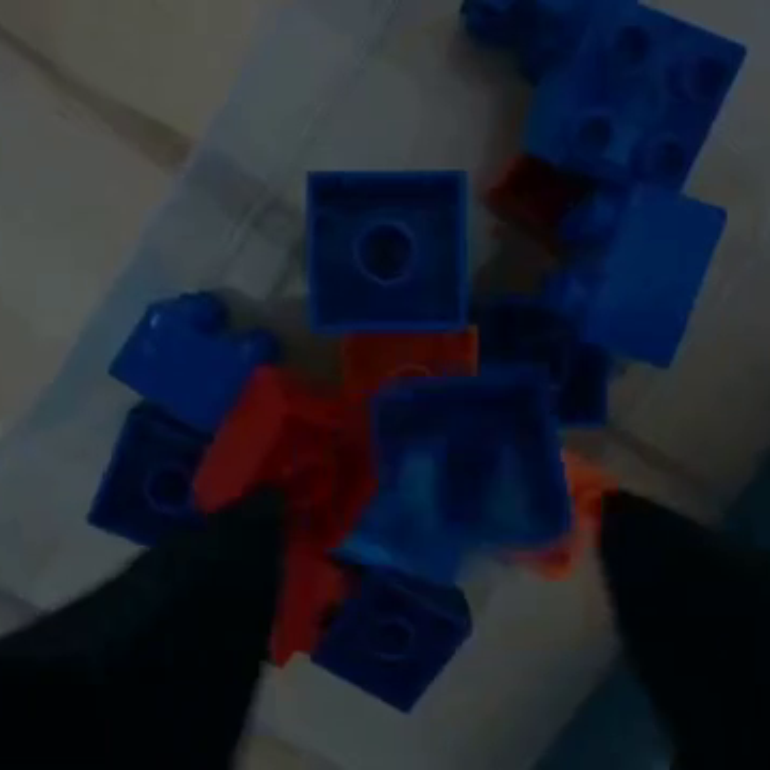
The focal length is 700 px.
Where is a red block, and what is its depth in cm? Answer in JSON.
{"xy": [381, 356], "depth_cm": 15.5}
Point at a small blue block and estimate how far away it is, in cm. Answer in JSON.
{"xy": [187, 364], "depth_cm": 15.7}
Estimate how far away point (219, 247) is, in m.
0.19
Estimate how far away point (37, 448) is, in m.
0.20
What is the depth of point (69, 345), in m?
0.19
